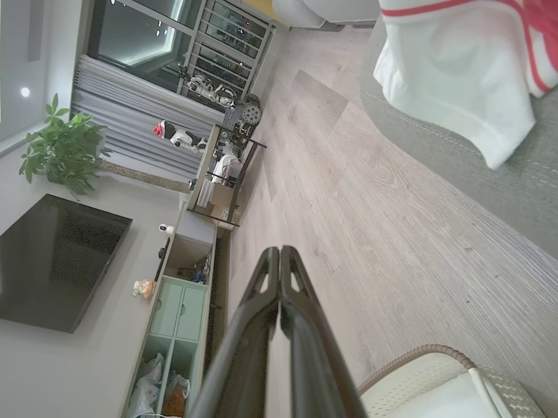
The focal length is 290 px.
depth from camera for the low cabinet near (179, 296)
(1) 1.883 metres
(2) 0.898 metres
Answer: (1)
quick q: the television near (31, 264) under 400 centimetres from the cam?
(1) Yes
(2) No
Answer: (1)
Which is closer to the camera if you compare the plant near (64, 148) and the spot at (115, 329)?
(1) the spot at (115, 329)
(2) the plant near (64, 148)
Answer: (1)
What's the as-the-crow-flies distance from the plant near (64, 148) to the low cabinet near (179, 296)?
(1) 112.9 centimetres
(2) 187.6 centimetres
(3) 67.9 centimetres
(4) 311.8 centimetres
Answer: (2)
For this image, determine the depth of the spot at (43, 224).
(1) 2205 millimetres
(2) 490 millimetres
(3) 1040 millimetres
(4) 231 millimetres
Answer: (1)
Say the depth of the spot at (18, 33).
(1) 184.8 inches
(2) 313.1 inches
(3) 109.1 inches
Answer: (3)
